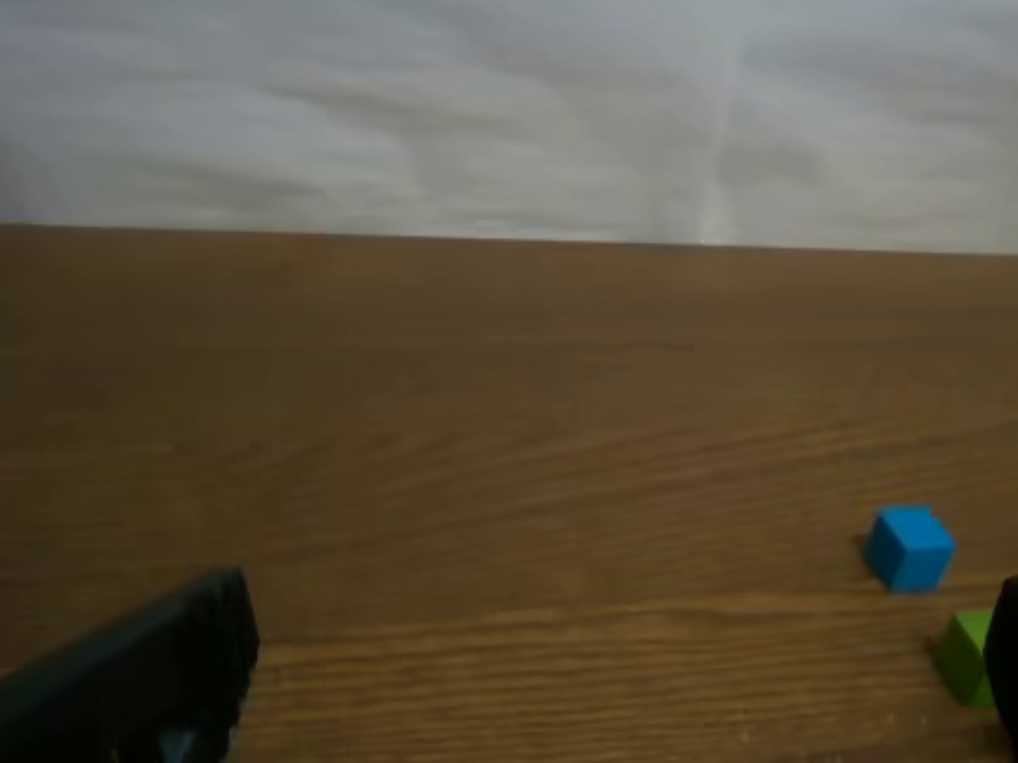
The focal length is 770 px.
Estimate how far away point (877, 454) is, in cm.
44.4
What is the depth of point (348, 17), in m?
0.536
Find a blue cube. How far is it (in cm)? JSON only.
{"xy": [908, 549], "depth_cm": 34.3}
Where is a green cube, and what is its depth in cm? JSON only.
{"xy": [962, 646], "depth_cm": 30.7}
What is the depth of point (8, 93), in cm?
51.6
